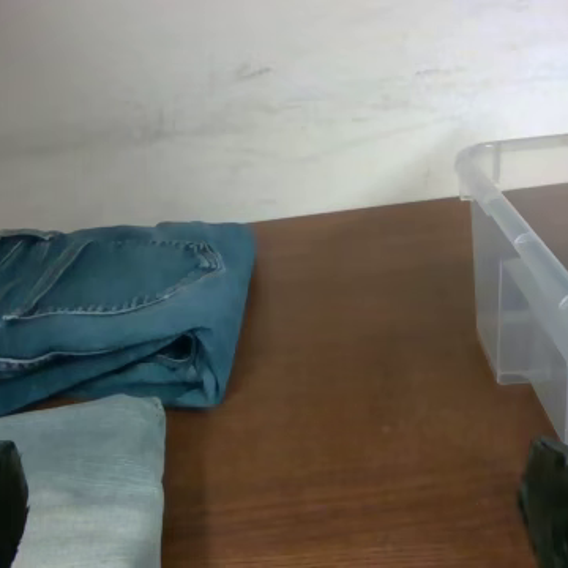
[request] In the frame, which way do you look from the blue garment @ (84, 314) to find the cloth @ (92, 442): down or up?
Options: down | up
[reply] down
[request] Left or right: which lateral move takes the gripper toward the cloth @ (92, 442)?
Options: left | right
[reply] left
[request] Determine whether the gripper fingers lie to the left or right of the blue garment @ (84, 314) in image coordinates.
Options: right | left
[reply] right
